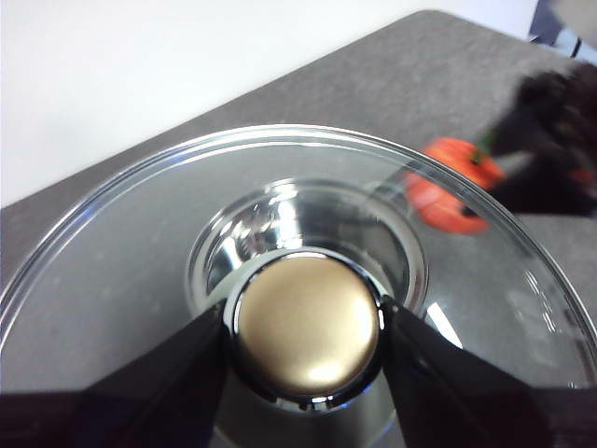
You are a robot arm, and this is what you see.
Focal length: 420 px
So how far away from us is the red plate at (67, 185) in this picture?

I can't see the red plate here.

Where in the image can you see the lid?

(308, 309)

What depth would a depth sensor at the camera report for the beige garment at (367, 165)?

No beige garment in view, so I can't say.

